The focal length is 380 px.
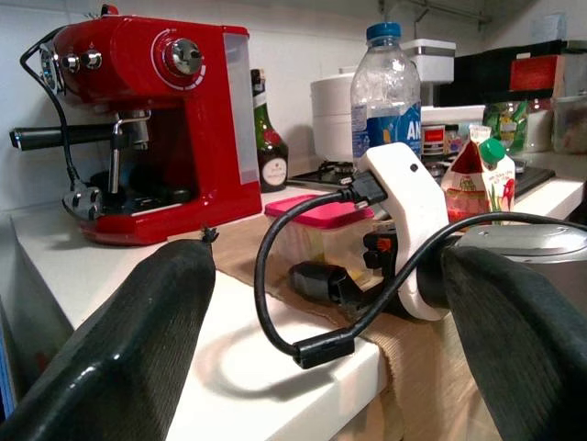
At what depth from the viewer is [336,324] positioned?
261mm

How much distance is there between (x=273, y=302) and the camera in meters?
0.301

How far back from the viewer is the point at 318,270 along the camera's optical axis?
281 millimetres

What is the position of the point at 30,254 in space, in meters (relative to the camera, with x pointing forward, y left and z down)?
(0.496, 0.353, 0.045)

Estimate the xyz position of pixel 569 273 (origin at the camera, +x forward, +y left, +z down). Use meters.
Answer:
(0.175, -0.128, 0.025)

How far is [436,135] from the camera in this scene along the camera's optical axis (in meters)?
0.776

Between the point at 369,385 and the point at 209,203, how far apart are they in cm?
37.1

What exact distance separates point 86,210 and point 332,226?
355 mm

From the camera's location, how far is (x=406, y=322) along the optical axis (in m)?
0.253

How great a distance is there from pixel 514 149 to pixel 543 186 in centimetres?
33.7

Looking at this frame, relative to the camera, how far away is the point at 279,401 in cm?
19.8

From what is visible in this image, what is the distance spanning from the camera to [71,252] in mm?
481

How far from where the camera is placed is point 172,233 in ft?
1.637

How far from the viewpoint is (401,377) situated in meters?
0.240

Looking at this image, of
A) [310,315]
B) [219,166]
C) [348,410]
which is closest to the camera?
[348,410]

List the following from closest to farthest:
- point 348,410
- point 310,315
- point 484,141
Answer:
point 348,410 → point 310,315 → point 484,141

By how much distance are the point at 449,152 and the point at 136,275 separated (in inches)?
31.70

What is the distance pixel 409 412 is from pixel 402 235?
120 millimetres

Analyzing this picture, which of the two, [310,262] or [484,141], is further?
[484,141]

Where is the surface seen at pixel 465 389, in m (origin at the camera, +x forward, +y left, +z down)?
(0.289, -0.130, 0.130)

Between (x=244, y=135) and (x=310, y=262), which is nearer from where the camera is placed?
(x=310, y=262)

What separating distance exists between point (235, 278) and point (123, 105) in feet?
0.944

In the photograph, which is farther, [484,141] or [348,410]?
[484,141]
